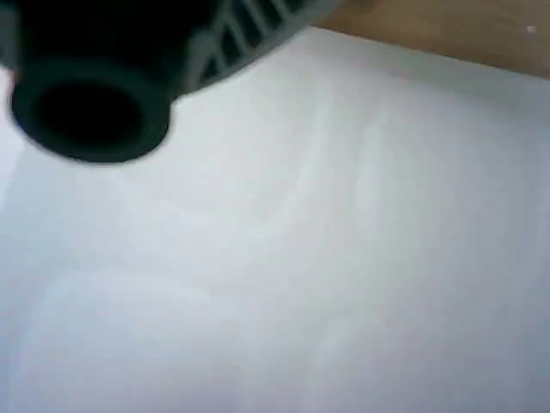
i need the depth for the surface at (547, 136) 0.228 meters.
